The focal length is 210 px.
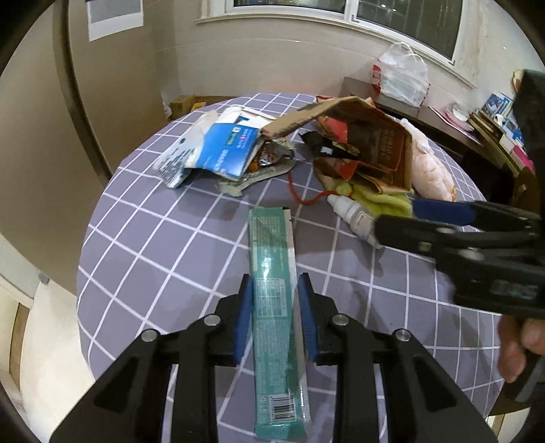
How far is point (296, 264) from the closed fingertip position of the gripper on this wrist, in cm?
2.0

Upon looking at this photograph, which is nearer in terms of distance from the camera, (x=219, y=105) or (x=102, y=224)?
(x=102, y=224)

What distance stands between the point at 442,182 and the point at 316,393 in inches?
8.61

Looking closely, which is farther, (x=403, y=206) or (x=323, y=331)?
(x=403, y=206)

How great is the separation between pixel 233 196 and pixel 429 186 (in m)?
0.196

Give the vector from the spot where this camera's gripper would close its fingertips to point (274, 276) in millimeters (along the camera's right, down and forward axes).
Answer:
(0, -6, -7)

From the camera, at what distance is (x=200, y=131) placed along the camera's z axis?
170mm

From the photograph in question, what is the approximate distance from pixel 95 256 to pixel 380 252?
23.5 cm

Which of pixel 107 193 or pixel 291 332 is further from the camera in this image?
pixel 107 193

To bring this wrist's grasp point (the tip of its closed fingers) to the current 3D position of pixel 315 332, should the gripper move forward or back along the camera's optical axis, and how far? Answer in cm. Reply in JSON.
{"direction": "back", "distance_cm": 5.7}

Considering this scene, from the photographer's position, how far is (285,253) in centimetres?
13.5

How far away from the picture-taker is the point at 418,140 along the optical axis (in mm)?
186

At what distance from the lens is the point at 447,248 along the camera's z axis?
0.068m

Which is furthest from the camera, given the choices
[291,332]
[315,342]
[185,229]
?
[185,229]

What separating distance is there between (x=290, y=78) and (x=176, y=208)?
3.713ft

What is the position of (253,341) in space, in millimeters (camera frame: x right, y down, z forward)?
(-12, 65, 107)

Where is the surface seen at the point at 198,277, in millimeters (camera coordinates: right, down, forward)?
(-50, 33, 129)

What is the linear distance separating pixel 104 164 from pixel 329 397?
0.905 metres

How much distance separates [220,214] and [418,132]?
245mm

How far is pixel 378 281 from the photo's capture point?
0.136 meters

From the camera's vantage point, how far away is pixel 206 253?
0.462 ft

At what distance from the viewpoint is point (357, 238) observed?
157 millimetres

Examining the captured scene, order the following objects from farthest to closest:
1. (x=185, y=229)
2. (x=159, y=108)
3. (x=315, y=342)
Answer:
1. (x=159, y=108)
2. (x=185, y=229)
3. (x=315, y=342)

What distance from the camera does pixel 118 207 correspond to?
0.522ft

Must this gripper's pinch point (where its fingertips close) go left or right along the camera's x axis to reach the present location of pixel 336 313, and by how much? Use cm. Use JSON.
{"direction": "right", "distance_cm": 2.7}

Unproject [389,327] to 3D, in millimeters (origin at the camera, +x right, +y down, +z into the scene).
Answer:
(79, 68, 115)

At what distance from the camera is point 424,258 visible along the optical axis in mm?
149
